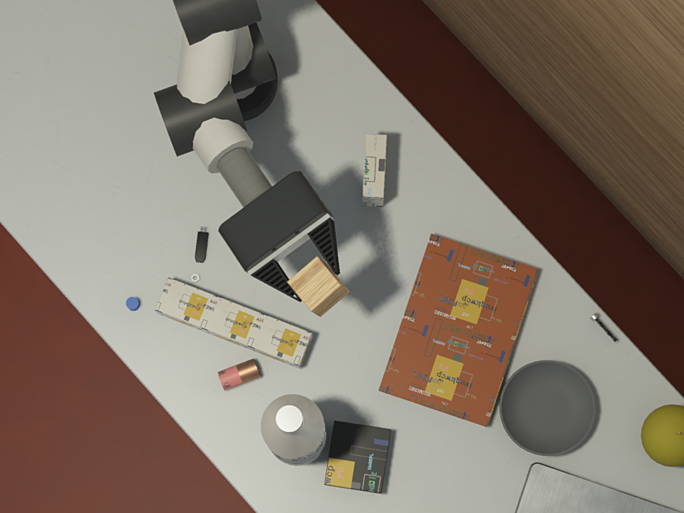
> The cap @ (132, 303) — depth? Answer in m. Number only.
2.47
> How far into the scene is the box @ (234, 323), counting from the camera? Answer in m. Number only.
2.44
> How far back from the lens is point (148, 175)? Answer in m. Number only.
2.51
